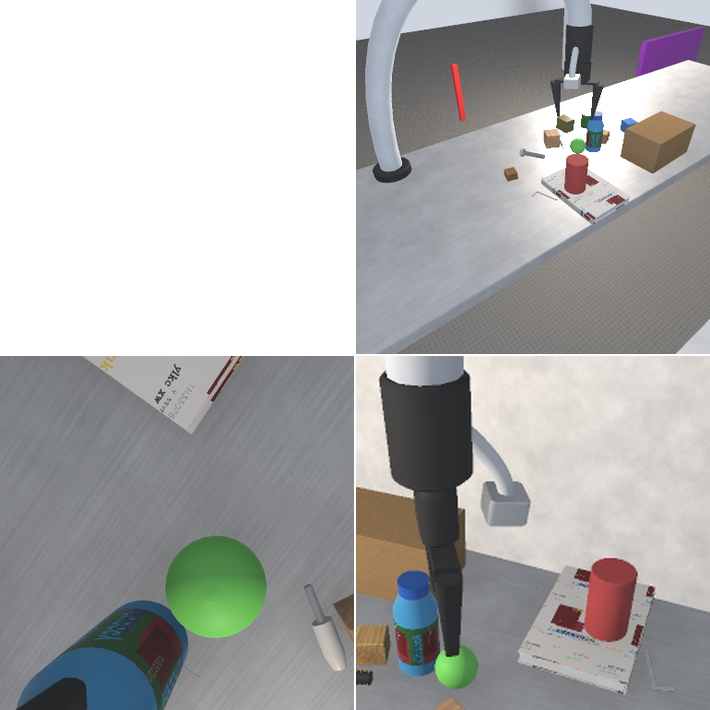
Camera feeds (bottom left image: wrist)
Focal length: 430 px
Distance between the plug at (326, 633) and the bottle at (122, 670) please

approximately 9.6 centimeters

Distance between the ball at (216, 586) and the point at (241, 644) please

approximately 5.7 centimeters

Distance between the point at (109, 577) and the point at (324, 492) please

approximately 11.0 centimeters

